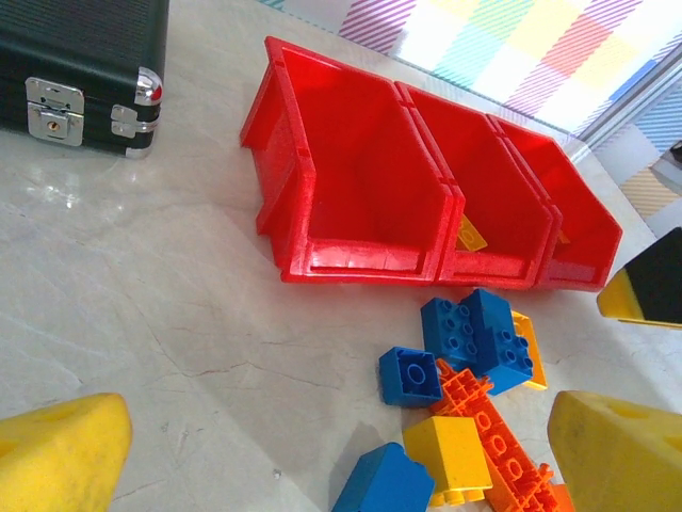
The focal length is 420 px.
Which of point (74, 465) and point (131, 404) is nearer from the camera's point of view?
point (74, 465)

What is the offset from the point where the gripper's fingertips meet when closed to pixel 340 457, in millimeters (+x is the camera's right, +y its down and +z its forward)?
(2, 77, 141)

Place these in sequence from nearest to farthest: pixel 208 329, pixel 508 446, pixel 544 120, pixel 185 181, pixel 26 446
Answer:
pixel 26 446, pixel 208 329, pixel 508 446, pixel 185 181, pixel 544 120

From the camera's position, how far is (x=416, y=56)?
65.1cm

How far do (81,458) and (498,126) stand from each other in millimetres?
440

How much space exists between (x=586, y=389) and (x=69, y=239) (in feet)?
1.387

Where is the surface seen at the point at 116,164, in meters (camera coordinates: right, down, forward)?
(-0.145, -0.062, 0.277)

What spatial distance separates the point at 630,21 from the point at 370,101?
60.9 centimetres

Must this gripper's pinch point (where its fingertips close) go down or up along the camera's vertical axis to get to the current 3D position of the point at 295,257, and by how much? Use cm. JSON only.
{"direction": "up", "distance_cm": 3.5}

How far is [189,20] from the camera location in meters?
0.419

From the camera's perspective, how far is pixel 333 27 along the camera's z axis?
586 millimetres

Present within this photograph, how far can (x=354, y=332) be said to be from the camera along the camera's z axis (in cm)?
28.9

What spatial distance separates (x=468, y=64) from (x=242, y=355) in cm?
63.9

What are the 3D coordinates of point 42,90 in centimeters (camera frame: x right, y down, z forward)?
(-15.8, -9.1, 22.4)

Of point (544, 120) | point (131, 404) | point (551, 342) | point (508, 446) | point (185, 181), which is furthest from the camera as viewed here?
point (544, 120)

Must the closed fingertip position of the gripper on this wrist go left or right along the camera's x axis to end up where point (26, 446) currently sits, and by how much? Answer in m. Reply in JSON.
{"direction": "left", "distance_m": 0.050}

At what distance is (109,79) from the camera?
23.1cm

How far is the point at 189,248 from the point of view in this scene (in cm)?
26.6

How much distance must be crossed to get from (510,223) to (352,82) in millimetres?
192

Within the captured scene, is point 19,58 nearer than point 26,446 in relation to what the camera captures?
No

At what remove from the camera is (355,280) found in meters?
0.278

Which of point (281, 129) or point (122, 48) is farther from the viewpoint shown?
point (281, 129)

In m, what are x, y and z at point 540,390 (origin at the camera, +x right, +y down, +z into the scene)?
(0.171, 0.110, 0.344)

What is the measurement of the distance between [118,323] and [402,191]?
0.729 feet

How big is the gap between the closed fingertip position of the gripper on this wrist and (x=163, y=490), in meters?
0.140

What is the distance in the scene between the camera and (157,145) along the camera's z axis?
0.303 meters

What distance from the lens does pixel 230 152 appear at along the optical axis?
336mm
